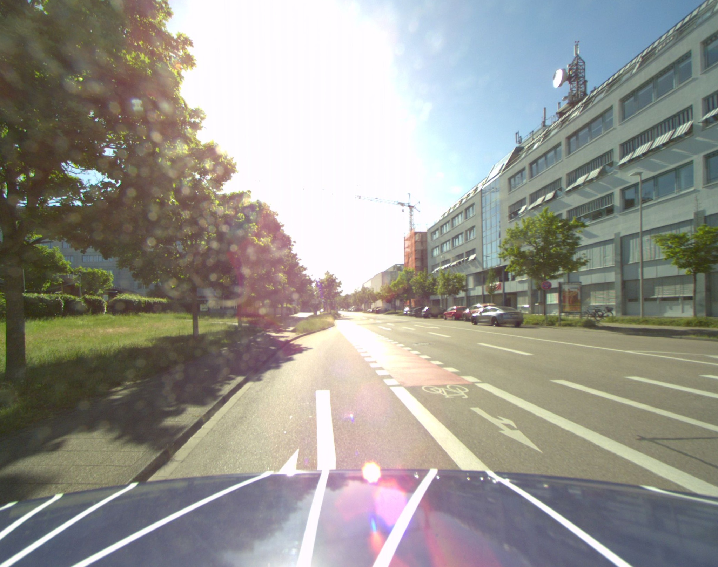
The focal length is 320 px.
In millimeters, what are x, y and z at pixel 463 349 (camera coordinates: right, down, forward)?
(3661, 2424, 11774)

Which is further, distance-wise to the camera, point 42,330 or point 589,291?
point 589,291

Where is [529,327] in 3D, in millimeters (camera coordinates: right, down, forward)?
(11540, 3098, 23245)

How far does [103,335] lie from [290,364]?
12.8 metres

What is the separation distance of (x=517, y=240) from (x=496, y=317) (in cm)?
586

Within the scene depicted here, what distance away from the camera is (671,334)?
1638cm

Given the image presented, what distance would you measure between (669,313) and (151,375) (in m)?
31.4

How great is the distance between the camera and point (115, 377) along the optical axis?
21.5 feet

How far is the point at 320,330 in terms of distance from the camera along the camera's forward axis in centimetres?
2240

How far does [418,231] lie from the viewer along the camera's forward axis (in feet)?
259

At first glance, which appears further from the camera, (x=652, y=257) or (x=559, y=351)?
(x=652, y=257)

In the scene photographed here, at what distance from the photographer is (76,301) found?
24.3 metres

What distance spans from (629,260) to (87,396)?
34.0m

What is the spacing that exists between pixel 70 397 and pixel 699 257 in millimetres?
26570

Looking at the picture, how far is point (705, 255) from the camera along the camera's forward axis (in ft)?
61.0

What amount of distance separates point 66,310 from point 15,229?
26.0 meters

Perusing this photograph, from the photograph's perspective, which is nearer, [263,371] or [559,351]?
[263,371]

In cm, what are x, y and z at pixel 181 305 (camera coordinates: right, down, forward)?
(-2633, 326, 4423)

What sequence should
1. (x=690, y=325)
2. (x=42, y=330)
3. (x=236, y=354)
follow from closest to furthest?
(x=236, y=354)
(x=42, y=330)
(x=690, y=325)

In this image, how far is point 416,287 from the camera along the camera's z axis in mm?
48693

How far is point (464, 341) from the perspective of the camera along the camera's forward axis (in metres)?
14.6

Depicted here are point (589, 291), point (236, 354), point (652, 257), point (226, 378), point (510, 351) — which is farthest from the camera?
point (589, 291)

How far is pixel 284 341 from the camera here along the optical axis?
49.2 ft
